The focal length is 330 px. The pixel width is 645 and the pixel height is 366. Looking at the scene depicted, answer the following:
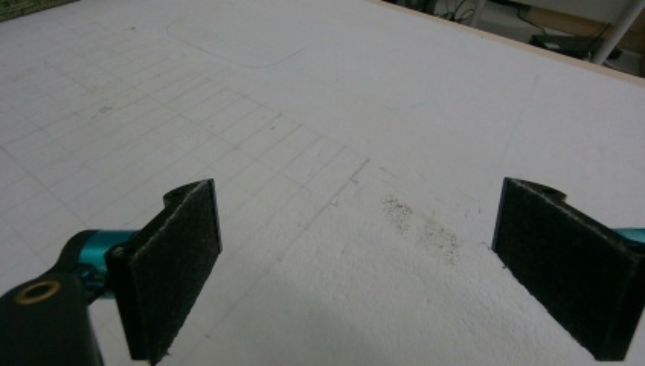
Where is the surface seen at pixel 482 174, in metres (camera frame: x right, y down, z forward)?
(0.108, -0.006, 0.223)

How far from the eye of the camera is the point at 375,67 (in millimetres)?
312

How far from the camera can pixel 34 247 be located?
16.8 centimetres

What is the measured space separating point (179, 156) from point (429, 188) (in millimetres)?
164

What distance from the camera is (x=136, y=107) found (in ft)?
0.821

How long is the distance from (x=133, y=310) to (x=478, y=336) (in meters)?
0.147

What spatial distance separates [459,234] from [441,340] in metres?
0.063

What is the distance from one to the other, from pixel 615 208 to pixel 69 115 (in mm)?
379

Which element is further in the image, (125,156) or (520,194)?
(125,156)

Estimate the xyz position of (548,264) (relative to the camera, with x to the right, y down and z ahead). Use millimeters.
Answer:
(53, 19, 78)

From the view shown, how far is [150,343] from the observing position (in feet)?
0.208

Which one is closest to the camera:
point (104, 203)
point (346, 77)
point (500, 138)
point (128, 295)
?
point (128, 295)

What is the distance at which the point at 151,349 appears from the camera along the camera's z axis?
0.064 m

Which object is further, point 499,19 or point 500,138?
point 499,19

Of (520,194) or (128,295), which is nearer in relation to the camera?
(128,295)

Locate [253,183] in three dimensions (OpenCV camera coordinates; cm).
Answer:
(-4.2, 0.0, 20.5)

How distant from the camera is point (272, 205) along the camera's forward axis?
0.641 feet

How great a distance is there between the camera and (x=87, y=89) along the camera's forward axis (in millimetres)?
264

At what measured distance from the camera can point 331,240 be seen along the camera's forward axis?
0.596 ft

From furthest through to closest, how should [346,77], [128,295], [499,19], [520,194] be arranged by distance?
[499,19] > [346,77] > [520,194] > [128,295]

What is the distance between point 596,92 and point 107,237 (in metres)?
0.397

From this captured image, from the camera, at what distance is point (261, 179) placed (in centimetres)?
20.8

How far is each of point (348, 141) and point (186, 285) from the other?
0.177 meters
